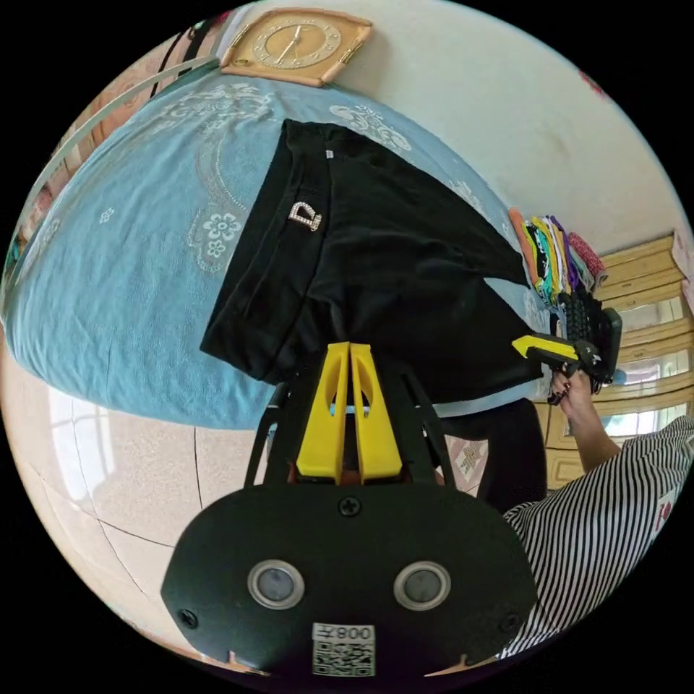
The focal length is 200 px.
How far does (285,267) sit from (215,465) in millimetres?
703

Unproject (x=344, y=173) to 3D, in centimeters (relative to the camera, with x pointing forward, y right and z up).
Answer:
(22.7, -0.6, 25.9)

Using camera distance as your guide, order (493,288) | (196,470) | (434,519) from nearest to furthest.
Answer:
(434,519) → (493,288) → (196,470)

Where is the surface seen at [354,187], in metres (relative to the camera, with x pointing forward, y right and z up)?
(0.233, 0.009, 0.234)

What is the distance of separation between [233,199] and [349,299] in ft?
0.584

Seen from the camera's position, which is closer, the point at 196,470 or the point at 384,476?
the point at 384,476

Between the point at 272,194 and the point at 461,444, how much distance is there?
1413 mm

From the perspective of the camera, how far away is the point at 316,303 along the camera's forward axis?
185mm

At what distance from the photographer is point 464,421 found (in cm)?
57.0

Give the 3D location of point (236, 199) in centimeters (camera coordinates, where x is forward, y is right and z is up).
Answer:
(16.8, -12.5, 17.0)

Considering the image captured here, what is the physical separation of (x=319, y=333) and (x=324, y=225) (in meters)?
0.130

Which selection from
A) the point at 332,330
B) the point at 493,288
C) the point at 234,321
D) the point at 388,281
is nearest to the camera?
the point at 234,321

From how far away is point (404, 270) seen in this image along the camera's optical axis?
9.66 inches

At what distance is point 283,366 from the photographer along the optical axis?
169mm

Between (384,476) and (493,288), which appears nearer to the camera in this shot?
(384,476)

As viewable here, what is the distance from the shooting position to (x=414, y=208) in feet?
0.963

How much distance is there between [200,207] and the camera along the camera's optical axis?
0.148 m

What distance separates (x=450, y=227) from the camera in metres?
0.343

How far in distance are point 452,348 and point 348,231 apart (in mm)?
210

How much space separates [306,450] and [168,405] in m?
0.155

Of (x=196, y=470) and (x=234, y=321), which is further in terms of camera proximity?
(x=196, y=470)

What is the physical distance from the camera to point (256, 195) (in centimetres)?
17.9

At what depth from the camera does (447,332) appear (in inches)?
10.59
